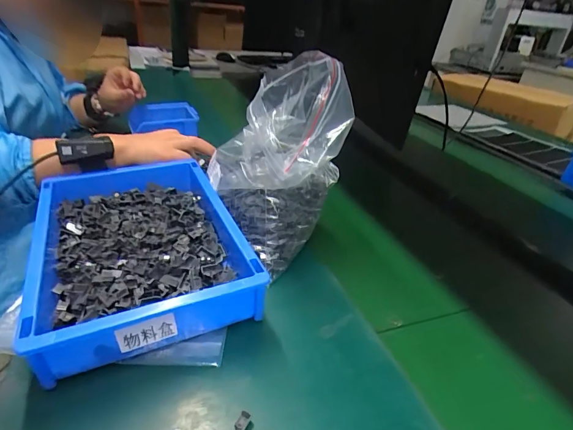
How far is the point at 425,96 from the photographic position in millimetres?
1562

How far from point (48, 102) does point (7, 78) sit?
0.314 feet

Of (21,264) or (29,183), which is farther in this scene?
(21,264)

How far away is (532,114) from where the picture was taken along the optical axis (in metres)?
1.302

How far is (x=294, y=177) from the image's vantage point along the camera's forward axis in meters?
0.443

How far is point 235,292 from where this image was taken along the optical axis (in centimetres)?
33.8

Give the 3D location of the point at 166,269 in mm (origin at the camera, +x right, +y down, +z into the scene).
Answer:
(-130, 59, 399)

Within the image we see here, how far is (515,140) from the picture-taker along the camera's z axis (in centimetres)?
106.3

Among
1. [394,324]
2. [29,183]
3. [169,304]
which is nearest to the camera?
[169,304]

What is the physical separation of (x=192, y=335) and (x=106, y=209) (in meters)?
0.255

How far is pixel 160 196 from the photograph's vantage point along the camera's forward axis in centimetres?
53.8

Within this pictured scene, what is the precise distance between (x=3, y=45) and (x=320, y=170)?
61.4 cm

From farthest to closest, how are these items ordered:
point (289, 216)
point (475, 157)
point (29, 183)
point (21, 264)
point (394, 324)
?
point (475, 157) → point (21, 264) → point (29, 183) → point (289, 216) → point (394, 324)

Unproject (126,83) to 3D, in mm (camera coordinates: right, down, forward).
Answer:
(-334, -274, 771)

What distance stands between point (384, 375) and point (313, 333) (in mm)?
78

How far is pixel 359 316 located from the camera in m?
0.413

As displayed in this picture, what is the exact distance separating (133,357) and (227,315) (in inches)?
3.63

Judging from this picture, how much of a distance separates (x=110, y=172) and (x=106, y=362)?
0.996 feet

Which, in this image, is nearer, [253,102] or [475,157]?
[253,102]

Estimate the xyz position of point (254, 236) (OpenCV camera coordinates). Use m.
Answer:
(-0.039, 0.026, 0.452)

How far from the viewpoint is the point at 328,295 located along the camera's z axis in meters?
0.431

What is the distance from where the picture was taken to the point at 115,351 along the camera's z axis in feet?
1.073

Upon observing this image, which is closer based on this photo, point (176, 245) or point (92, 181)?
point (176, 245)
